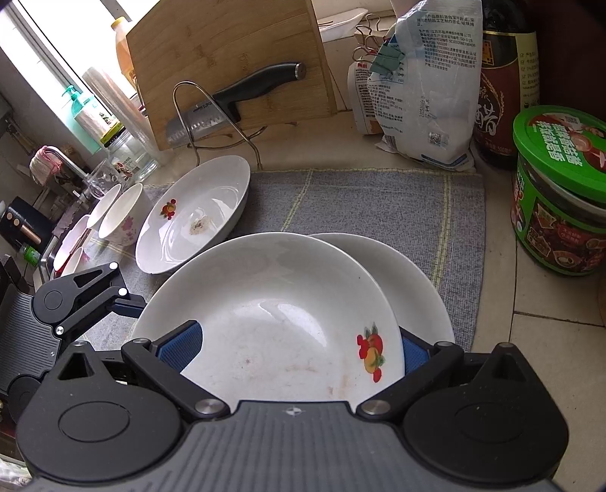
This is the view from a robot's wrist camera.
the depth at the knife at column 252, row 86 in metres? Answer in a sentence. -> The camera sees the knife at column 252, row 86 at a depth of 0.254 meters.
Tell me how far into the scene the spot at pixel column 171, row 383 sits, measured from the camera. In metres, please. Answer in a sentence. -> The range from the camera to the spot at pixel column 171, row 383 is 0.065 meters.
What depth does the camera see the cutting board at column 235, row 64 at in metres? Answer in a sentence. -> The camera is separated from the cutting board at column 235, row 64 by 0.267 meters.
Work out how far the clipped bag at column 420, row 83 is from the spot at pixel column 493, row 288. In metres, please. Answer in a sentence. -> As the crow flies, the clipped bag at column 420, row 83 to the spot at pixel column 493, row 288 is 0.161 meters.
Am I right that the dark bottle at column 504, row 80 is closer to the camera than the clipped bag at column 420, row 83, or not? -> yep
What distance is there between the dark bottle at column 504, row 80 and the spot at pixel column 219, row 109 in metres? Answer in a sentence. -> The distance separating the dark bottle at column 504, row 80 and the spot at pixel column 219, row 109 is roughly 0.302 meters.
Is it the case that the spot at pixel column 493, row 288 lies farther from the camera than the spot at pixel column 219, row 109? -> nope
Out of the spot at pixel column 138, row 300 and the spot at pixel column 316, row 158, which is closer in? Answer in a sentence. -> Out of the spot at pixel column 138, row 300 and the spot at pixel column 316, row 158, closest to the camera is the spot at pixel column 138, row 300.
